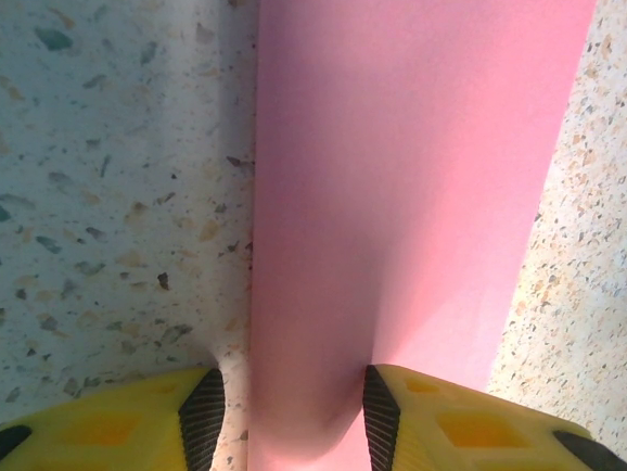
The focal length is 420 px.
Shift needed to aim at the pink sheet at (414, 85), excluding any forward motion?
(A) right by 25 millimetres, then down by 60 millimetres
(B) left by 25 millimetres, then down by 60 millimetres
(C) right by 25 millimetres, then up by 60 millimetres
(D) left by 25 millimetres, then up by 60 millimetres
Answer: (C) right by 25 millimetres, then up by 60 millimetres
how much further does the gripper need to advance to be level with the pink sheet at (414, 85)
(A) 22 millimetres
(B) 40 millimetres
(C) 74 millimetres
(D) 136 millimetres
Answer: (A) 22 millimetres
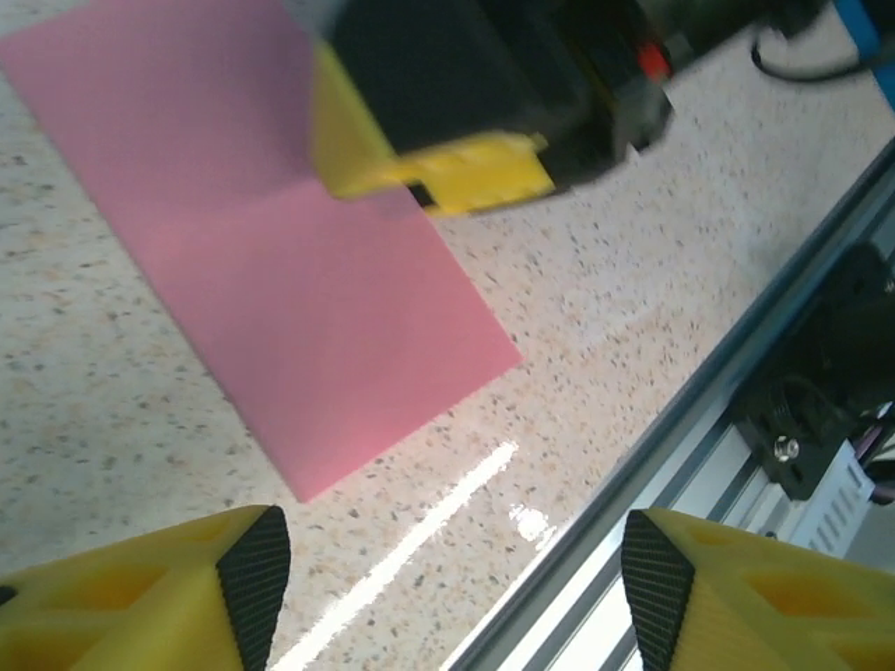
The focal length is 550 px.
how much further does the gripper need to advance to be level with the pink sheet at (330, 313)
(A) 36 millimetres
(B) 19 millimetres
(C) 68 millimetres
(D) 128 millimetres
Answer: (D) 128 millimetres
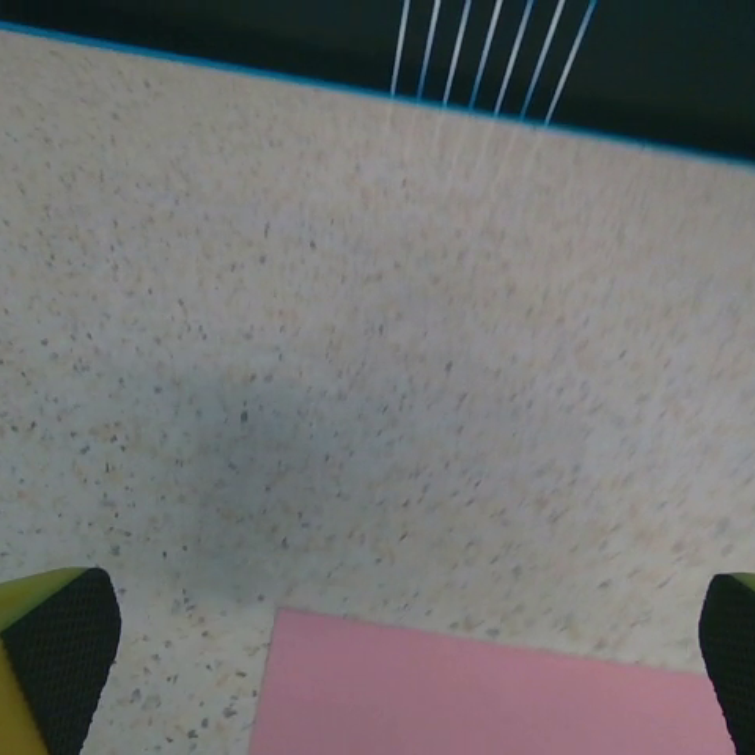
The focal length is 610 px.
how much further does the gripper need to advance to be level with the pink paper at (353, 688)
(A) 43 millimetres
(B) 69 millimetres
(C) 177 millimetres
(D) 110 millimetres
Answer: (B) 69 millimetres
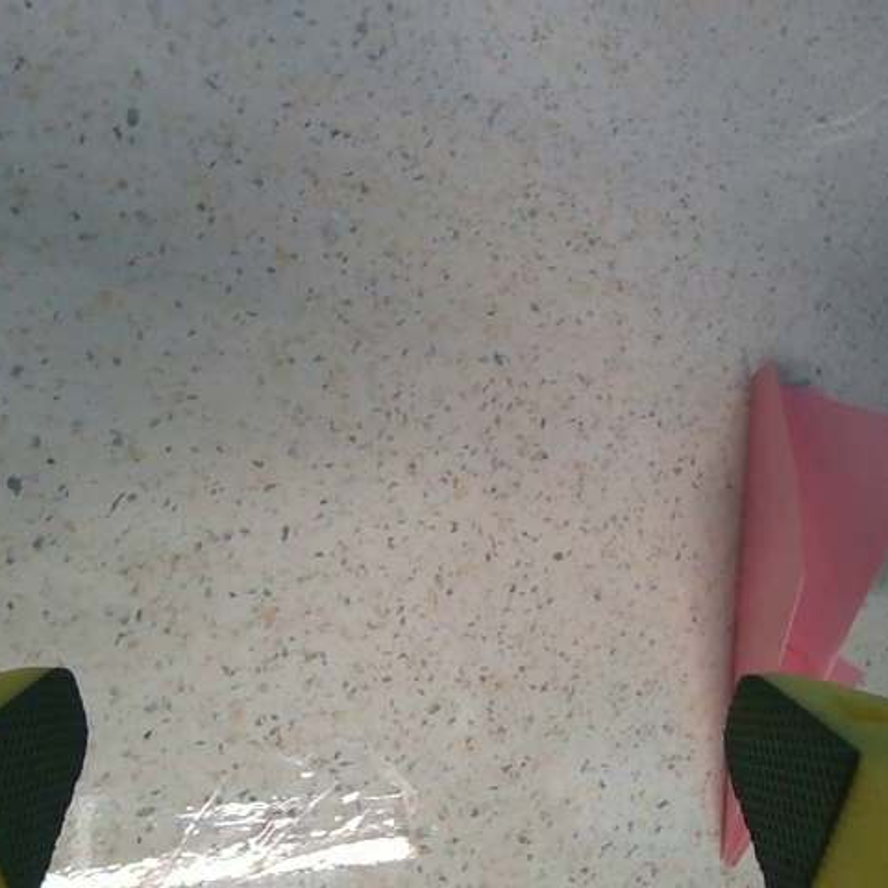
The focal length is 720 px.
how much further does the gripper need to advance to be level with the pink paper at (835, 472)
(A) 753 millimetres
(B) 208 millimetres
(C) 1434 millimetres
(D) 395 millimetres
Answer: (B) 208 millimetres
